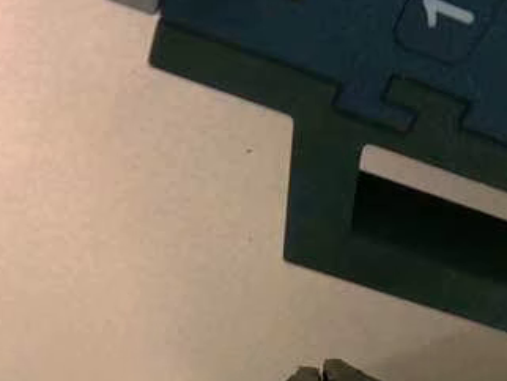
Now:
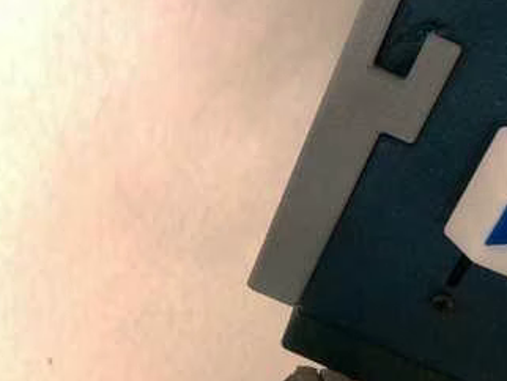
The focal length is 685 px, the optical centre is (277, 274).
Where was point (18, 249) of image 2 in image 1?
out of view
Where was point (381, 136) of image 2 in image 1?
out of view
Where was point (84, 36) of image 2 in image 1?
out of view
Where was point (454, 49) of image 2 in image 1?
out of view
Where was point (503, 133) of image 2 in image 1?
out of view
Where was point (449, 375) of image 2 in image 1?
moved
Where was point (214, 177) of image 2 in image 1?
out of view
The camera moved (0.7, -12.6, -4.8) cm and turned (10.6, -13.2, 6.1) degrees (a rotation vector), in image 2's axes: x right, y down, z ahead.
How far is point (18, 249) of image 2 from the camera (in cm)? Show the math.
Match in image 1: out of view, so can't triangulate
Estimated depth ~ 24.6 cm
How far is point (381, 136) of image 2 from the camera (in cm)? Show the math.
Match in image 1: out of view, so can't triangulate
Estimated depth ~ 10.1 cm
